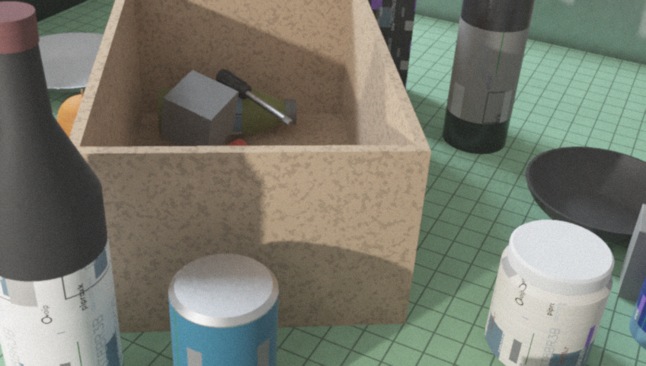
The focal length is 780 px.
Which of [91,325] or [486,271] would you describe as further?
[486,271]

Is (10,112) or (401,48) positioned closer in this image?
(10,112)

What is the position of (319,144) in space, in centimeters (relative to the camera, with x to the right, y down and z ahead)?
(-0.4, -4.4, 90.3)

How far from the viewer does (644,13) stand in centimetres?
112.1

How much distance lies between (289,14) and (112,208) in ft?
1.317

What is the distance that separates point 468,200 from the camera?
0.826 meters

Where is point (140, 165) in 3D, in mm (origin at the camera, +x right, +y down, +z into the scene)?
(-129, -13, 553)

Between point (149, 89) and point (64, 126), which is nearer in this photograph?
point (64, 126)

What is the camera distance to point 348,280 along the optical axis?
631 millimetres

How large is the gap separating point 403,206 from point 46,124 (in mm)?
272

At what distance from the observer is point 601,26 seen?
3.792 ft

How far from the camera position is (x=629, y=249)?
0.712 meters

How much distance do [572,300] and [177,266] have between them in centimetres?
29.7

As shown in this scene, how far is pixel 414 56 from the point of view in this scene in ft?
3.731

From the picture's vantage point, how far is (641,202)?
82.5cm

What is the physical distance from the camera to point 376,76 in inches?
28.88

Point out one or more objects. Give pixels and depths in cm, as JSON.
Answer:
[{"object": "cube", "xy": [198, 112], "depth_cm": 78.6}, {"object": "screwdriver", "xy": [247, 94], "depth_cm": 86.4}]

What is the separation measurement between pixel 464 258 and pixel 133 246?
31.7 cm
